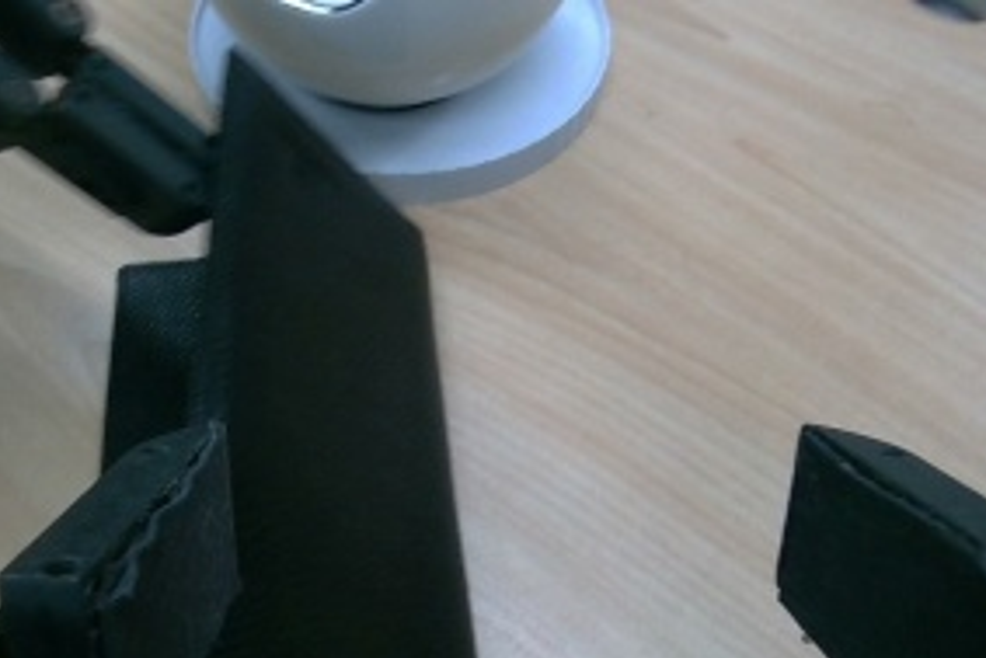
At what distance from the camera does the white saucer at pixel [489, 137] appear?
0.274 m
